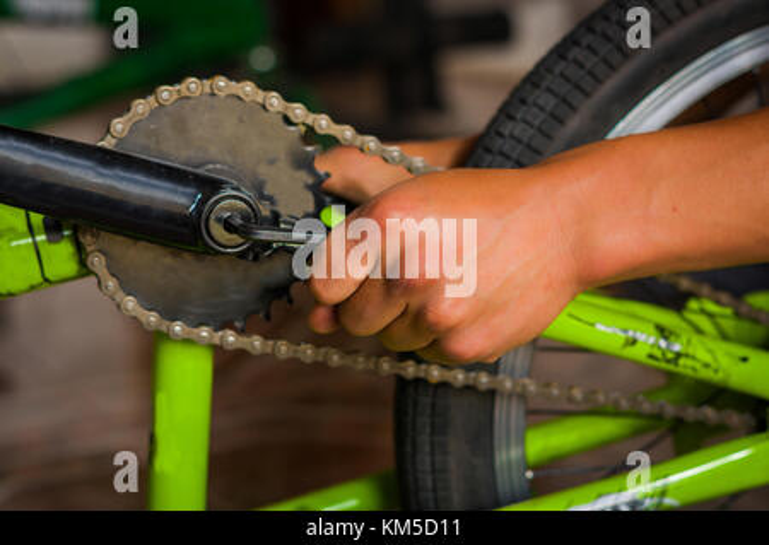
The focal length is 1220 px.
Prompt: How wide must the gripper open to fit around the chainring, in mm? No need to be exact.
Response: ~106 millimeters

Prompt: What's the camera depth reading for the green painted tube at pixel (604, 426), in mm? No need to be exact.
Response: ~662 millimeters

